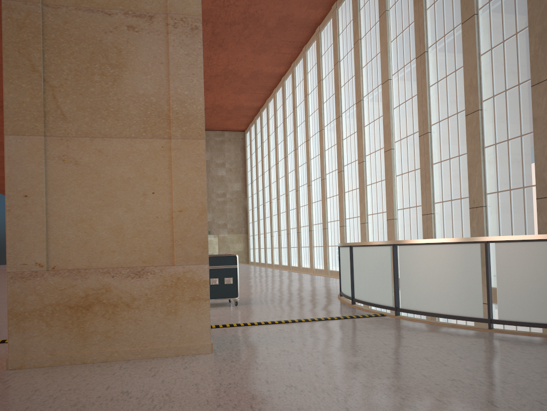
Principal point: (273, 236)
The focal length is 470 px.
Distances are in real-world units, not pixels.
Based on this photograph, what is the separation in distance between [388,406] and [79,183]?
5.55 metres

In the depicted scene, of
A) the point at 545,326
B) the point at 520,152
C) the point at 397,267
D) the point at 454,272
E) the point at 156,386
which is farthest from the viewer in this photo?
the point at 520,152

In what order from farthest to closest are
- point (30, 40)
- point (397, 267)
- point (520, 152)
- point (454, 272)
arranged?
point (520, 152), point (397, 267), point (454, 272), point (30, 40)

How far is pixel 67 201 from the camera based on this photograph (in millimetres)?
7350

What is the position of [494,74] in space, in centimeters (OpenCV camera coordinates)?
(772, -567, 1652)

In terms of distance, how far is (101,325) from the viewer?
7.38 meters

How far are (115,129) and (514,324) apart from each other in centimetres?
773

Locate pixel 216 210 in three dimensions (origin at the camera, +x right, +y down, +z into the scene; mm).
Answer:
(-7449, -3464, 61895)

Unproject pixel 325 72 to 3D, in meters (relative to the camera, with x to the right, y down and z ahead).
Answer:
(3.61, -11.36, 32.81)

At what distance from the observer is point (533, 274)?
8413 mm

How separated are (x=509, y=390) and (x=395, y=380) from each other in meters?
1.27

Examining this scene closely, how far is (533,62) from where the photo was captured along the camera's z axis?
1458 centimetres

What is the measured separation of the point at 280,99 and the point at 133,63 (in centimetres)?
3890

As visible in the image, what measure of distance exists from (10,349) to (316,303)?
8.70 metres

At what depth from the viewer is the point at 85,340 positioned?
7.32 meters

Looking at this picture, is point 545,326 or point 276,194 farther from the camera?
point 276,194

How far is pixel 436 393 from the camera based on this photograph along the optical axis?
531 centimetres

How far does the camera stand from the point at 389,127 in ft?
78.0

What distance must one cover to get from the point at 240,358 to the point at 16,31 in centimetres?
606

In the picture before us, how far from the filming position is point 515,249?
862cm

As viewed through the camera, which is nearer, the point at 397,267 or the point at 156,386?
the point at 156,386

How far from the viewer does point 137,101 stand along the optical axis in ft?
25.1

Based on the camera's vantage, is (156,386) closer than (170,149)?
Yes
